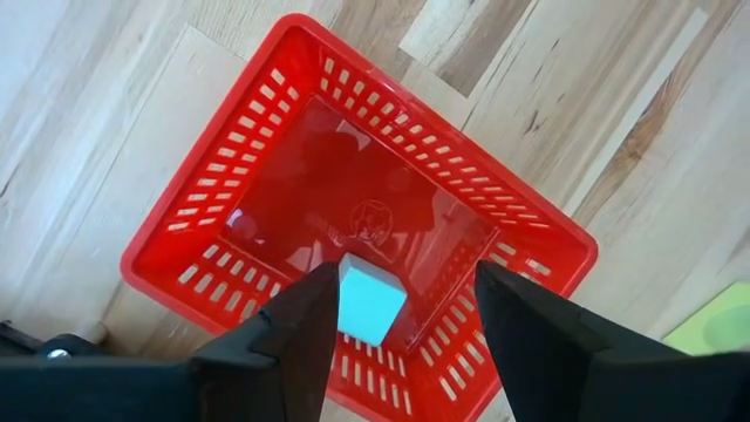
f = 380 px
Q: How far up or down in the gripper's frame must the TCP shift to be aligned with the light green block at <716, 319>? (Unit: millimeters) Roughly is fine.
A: Down: 90 mm
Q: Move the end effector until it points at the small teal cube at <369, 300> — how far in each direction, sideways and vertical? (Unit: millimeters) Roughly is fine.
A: Left: 14 mm, down: 42 mm
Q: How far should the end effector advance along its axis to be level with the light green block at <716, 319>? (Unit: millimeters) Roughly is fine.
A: 108 mm
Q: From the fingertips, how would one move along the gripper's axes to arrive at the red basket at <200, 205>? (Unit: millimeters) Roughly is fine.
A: Left: 83 mm, up: 6 mm, forward: 51 mm
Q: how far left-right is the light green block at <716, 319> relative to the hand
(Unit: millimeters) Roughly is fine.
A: Right: 207 mm
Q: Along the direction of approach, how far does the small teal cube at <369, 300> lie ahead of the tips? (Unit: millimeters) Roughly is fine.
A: 56 mm
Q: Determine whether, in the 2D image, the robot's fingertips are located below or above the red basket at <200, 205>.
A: Below
